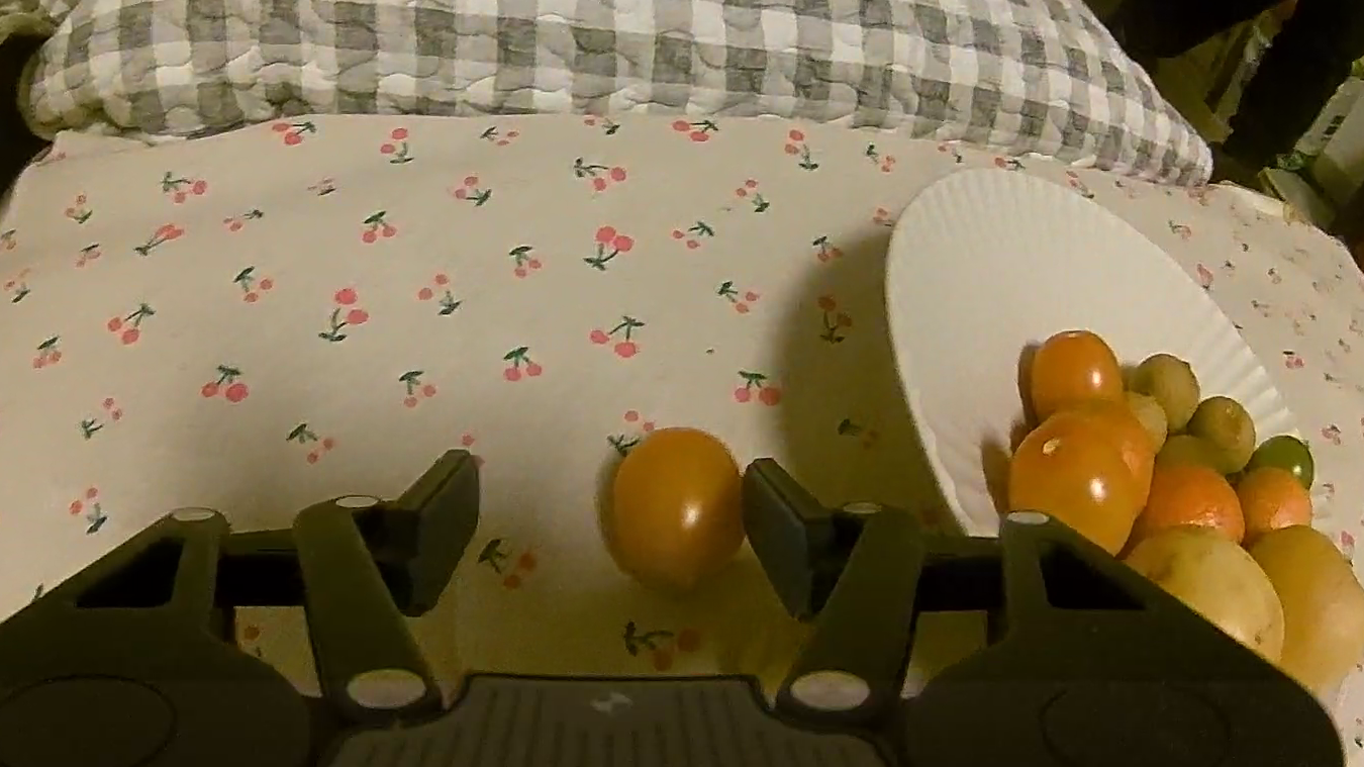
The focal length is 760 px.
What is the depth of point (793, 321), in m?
0.23
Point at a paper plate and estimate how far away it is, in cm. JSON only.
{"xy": [1016, 272], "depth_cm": 21.4}
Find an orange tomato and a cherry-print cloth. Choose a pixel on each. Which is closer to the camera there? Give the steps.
Orange tomato: at (678, 519), depth ≈ 15.8 cm
Cherry-print cloth: at (351, 313), depth ≈ 21.3 cm
Depths: 15.8 < 21.3
Closer to the camera: orange tomato
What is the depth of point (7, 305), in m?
0.19
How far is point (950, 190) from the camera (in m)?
0.20
